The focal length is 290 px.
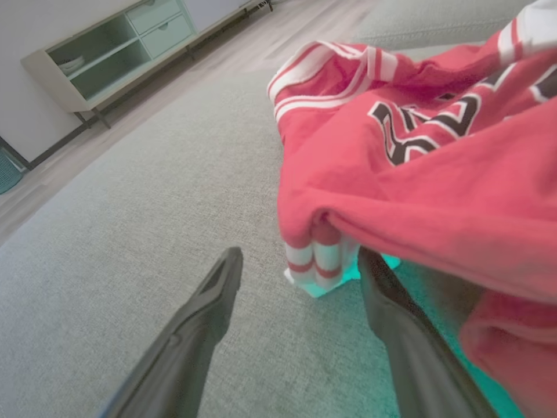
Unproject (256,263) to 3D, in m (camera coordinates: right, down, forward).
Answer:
(-0.012, 0.030, 0.156)

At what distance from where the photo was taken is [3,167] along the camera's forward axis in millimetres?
1748

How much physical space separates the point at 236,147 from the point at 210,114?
0.381 feet

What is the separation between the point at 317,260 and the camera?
8.9cm

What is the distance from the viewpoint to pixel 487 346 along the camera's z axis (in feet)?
0.27

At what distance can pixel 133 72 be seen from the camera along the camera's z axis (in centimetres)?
196.0

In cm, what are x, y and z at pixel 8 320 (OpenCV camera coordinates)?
(-22.8, 9.4, 23.8)

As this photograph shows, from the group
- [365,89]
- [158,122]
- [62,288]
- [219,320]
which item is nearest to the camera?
[219,320]

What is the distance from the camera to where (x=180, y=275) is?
0.17 meters

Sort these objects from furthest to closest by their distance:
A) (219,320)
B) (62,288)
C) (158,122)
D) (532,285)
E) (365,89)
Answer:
(158,122) > (62,288) > (365,89) > (219,320) > (532,285)

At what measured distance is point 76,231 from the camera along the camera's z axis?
0.27 metres

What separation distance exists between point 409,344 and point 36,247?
363mm

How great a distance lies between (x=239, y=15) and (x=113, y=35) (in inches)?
56.44

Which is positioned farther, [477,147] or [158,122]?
[158,122]

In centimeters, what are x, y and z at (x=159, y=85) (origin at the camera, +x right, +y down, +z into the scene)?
(-87.4, -90.8, 223.0)

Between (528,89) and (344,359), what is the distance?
157 mm

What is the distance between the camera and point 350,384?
3.90 inches

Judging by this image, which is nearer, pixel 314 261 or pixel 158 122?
pixel 314 261

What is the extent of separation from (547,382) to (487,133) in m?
0.08

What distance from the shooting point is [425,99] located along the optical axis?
0.593 ft

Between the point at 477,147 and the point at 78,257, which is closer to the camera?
the point at 477,147

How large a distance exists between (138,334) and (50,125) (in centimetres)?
232.1

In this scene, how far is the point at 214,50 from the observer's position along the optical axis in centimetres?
240.7
